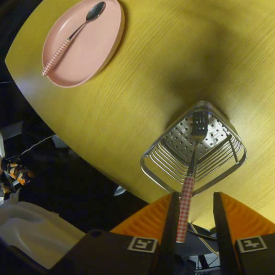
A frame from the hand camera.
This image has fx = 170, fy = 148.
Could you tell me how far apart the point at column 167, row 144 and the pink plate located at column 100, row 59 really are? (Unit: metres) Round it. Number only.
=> 0.20
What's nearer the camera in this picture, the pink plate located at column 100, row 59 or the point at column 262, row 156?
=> point at column 262, row 156
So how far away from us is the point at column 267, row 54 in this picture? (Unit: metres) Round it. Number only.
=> 0.15
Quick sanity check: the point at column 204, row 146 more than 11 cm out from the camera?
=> Yes.
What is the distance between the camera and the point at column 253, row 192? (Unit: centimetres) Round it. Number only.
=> 24
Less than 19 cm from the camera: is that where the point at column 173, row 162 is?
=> No.
